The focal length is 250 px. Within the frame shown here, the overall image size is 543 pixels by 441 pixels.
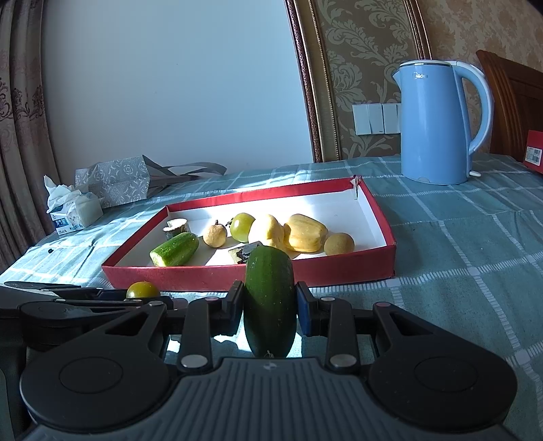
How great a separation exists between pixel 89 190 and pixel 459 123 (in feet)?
2.925

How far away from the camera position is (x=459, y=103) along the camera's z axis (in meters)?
0.321

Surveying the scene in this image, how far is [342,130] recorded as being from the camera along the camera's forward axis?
0.665 metres

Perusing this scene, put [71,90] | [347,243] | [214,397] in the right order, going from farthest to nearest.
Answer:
1. [71,90]
2. [347,243]
3. [214,397]

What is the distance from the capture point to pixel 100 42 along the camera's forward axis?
2.266 feet

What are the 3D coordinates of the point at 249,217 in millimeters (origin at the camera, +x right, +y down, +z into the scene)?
(-24, -10, 304)

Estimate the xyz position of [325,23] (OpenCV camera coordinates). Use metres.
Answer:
(0.158, -0.570, 0.535)

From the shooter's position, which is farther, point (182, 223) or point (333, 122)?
point (333, 122)

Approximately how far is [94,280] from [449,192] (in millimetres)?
558

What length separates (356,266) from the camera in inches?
7.86

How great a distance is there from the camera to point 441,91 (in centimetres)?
32.4

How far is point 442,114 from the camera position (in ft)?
1.118

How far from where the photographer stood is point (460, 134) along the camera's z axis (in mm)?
341

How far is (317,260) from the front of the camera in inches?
7.84

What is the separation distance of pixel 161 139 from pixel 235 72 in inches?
14.13

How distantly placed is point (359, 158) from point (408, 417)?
25.35 inches

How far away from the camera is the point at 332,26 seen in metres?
0.537

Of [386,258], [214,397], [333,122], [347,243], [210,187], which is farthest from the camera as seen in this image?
[333,122]

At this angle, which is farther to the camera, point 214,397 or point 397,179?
point 397,179

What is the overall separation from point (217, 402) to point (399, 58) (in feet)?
2.686

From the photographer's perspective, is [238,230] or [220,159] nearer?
[238,230]

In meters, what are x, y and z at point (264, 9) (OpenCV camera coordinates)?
(-0.016, -0.669, 0.573)

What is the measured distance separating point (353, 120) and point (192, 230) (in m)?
0.543
